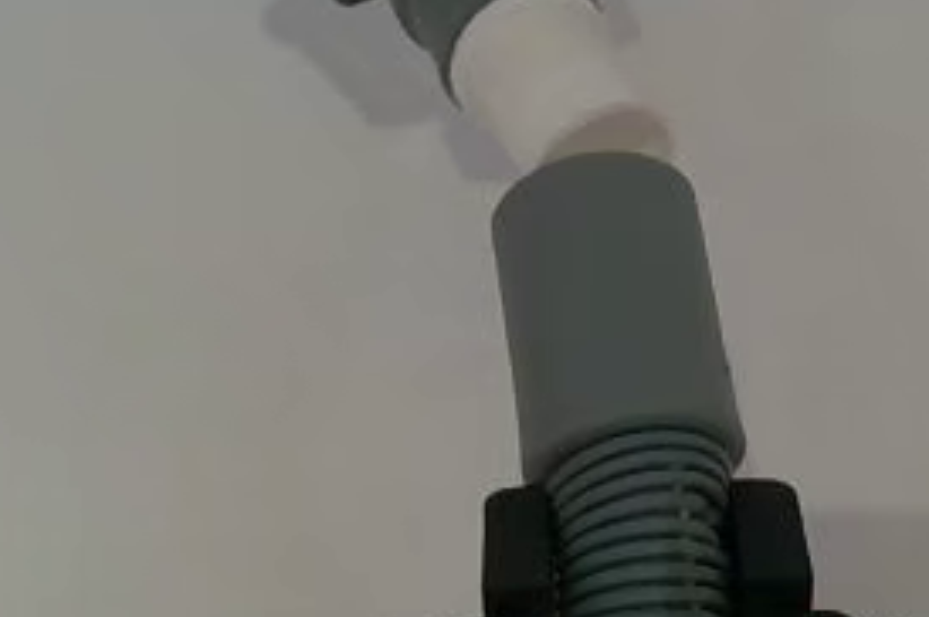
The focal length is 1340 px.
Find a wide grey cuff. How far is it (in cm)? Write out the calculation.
Pixel: (618, 306)
Opposite edges: (508, 331), (713, 304)
Size in pixels = √((713 − 508)² + (331 − 304)²) = 207 px
Physical size ≈ 2.7 cm
Distance from the camera = focal length × physical size / size in pixels = 1340 × 2.7 / 207 = 17.5 cm
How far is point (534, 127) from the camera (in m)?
0.19
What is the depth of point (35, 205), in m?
0.34
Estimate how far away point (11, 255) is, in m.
0.33
